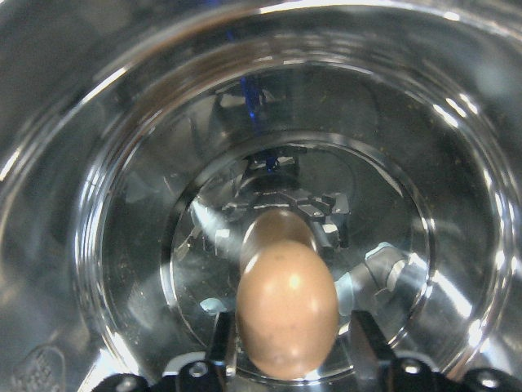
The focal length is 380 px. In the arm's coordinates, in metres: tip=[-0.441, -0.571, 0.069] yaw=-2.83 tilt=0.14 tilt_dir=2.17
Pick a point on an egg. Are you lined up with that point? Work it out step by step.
Egg: pixel (287, 306)
Going straight down, the gripper lands at: (292, 332)
Gap right in the image ≈ -0.004 m
Gap up in the image ≈ 0.027 m
Image right, in the arm's axes = (cos(yaw), sin(yaw)) = (cos(-2.83), sin(-2.83)) = (-0.952, -0.307)
Image up, in the arm's axes = (-sin(yaw), cos(yaw)) = (0.307, -0.952)
Move = gap right · image right + gap up · image up = -0.004 · (-0.952, -0.307) + 0.027 · (0.307, -0.952) = (0.012, -0.024) m
Goal = tip + move = (-0.441, -0.571) + (0.012, -0.024) = (-0.429, -0.595) m
Length of the move = √(0.012² + (-0.024)²) = 0.027 m
Lined up (within 0.02 m)? 0.027 ≥ 0.02, so no
